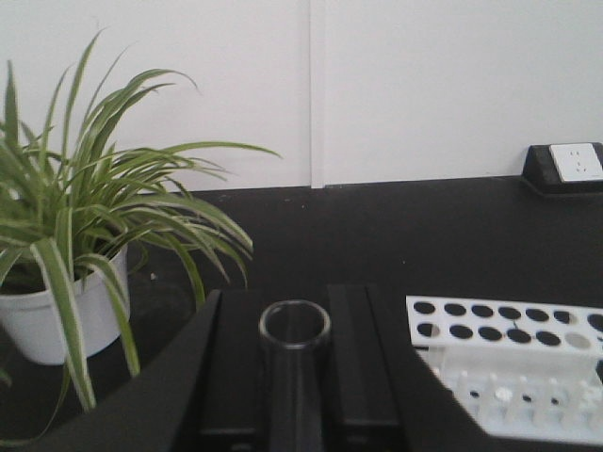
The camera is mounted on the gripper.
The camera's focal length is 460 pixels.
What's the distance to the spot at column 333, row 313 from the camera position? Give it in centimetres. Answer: 10.2 cm
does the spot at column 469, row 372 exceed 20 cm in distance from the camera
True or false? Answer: True
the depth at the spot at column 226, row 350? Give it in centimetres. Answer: 9.2 cm
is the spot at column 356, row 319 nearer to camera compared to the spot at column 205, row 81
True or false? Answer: True
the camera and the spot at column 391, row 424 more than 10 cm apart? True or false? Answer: False
